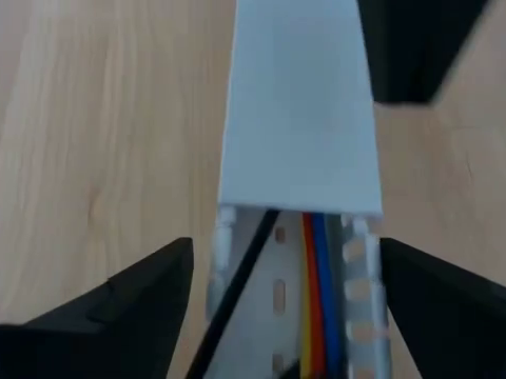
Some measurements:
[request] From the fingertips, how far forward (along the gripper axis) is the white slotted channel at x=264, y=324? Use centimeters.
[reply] 1.1cm.
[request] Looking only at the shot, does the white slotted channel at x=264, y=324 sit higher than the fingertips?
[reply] No.
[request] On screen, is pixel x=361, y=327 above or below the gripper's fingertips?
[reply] Below.
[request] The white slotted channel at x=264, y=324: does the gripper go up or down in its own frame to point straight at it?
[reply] Down.
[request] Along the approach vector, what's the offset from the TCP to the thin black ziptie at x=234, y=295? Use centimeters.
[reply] 1.5cm.
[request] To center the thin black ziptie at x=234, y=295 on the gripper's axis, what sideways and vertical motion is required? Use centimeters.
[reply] 1.9cm left, then 2.8cm down.
